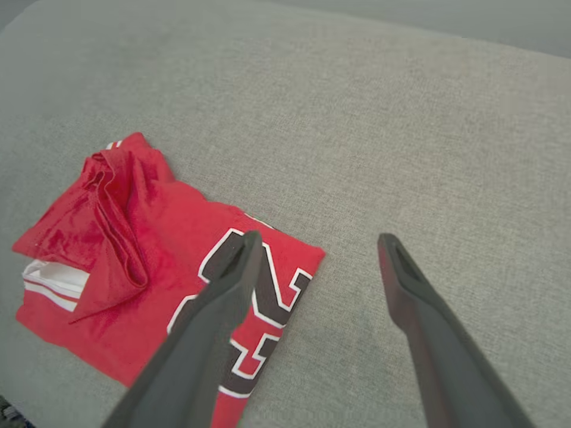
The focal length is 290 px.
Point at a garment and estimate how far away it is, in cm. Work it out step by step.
Location: (128, 244)
Opposite edges: (104, 372), (202, 195)
Size in pixels = √((202 − 104)² + (372 − 195)²) = 202 px
Physical size ≈ 15.6 cm
Distance = focal length × physical size / size in pixels = 290 × 15.6 / 202 = 22.4 cm
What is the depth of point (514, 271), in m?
0.201
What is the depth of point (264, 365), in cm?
19.3
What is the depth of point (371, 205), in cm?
23.1
